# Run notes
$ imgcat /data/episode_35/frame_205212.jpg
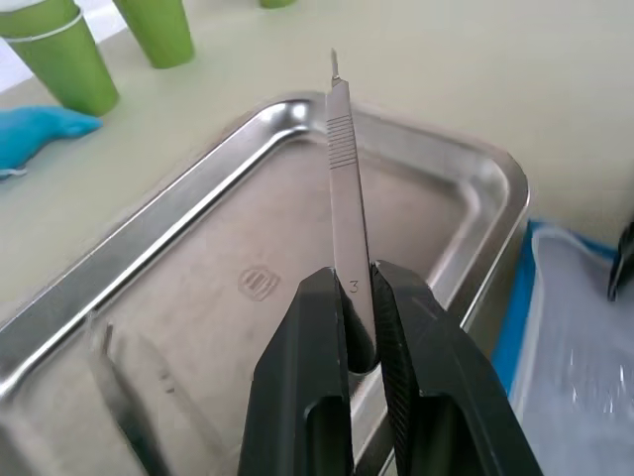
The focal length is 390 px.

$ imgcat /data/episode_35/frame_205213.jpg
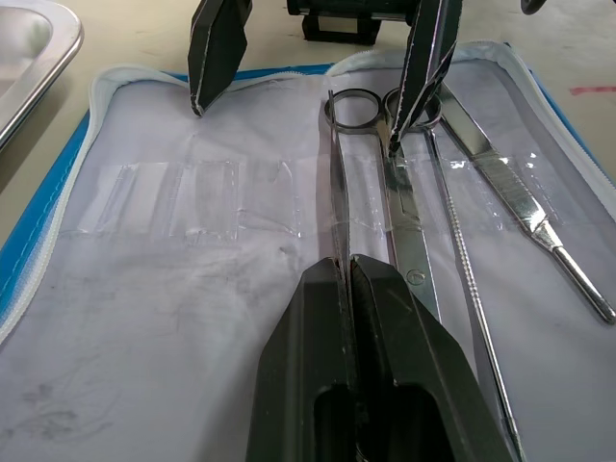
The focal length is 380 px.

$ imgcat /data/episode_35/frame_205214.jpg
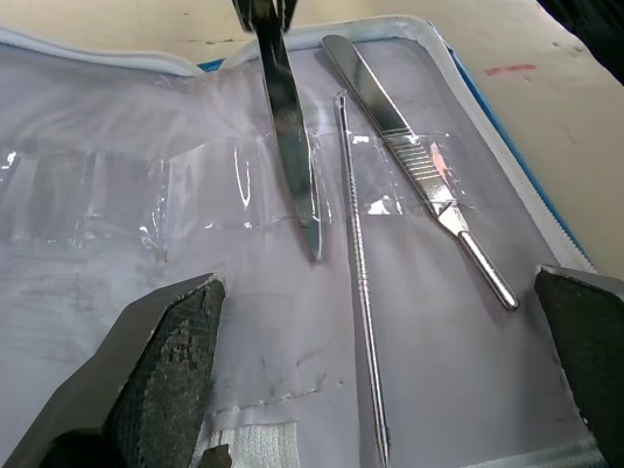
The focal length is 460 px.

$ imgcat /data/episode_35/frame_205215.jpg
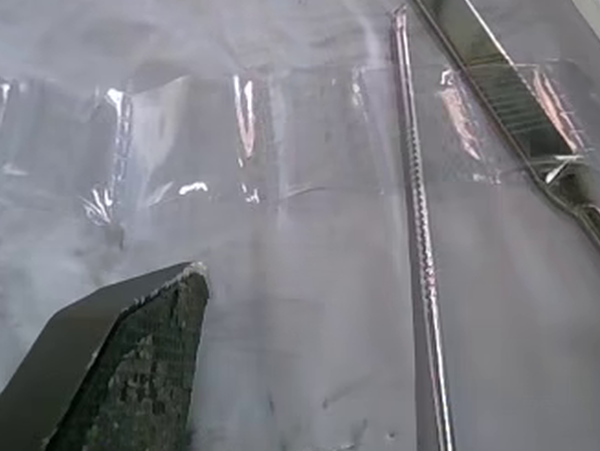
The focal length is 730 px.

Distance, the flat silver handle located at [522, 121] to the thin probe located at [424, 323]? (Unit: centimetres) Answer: 4.4
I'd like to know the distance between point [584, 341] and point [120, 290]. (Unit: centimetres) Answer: 6.0
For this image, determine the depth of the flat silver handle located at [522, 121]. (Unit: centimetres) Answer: 12.1
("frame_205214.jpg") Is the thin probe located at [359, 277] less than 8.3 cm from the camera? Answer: no
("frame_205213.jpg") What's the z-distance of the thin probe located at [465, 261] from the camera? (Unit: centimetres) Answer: 10.3
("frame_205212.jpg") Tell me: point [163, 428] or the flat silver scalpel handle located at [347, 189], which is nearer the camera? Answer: flat silver scalpel handle located at [347, 189]
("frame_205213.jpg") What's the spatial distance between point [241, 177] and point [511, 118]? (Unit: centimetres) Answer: 10.0
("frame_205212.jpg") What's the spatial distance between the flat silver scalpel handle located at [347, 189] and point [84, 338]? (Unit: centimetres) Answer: 19.7
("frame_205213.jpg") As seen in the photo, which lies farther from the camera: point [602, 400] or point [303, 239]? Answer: point [303, 239]
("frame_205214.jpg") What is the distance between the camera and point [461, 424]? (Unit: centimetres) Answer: 8.2
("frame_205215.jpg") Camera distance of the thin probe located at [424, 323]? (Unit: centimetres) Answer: 9.8
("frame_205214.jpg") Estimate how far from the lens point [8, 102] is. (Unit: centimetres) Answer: 15.9
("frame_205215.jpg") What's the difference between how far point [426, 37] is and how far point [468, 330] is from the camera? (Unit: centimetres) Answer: 4.3
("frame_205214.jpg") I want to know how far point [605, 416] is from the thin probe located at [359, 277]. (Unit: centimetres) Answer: 5.3
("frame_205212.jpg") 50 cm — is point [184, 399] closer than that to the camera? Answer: yes
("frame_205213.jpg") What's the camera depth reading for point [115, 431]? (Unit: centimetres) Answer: 7.9
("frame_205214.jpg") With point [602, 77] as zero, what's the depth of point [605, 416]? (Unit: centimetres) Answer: -9.3
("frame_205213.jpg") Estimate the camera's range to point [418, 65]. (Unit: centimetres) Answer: 12.5
